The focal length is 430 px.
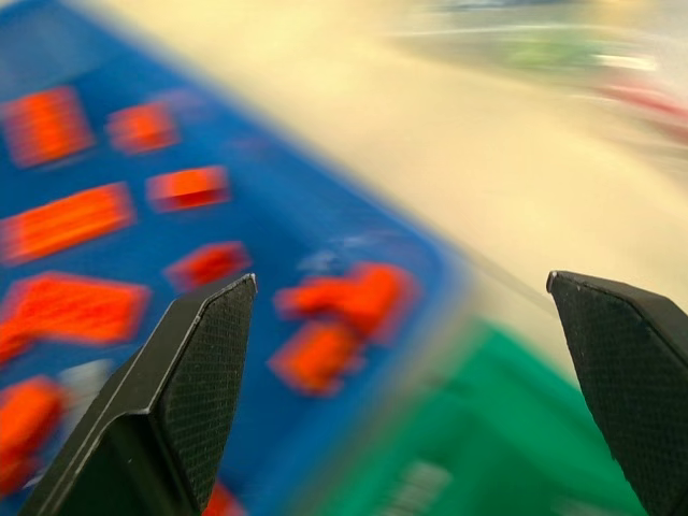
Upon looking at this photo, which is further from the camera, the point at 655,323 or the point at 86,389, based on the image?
the point at 86,389

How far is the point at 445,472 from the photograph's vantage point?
0.17m

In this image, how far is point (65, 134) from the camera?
284 millimetres

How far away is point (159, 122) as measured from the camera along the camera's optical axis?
28.6 cm

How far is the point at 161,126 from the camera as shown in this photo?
283 millimetres

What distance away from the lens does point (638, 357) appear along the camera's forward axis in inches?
2.80

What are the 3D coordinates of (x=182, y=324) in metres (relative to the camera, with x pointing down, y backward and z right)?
(0.011, -0.070, -0.026)

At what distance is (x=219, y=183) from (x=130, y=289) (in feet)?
0.26

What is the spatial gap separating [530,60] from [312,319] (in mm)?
254

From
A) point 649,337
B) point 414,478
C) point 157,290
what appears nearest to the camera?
point 649,337

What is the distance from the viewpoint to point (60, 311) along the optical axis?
0.22m

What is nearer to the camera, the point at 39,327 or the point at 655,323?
the point at 655,323

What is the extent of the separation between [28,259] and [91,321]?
6.1 centimetres

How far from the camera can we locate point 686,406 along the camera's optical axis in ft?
0.20

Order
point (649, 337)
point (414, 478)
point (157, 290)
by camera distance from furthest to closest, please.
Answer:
point (157, 290)
point (414, 478)
point (649, 337)

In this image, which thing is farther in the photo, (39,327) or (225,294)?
(39,327)

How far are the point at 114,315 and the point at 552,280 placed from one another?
0.20 meters

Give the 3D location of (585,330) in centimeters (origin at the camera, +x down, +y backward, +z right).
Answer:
(1.5, -8.8, 5.2)

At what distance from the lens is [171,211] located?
25.0cm

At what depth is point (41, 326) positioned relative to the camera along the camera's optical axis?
0.696 feet

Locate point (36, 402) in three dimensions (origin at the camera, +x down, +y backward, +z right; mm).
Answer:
(66, -190, -137)

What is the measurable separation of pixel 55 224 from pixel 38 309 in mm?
55

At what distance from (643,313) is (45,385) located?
0.23 metres
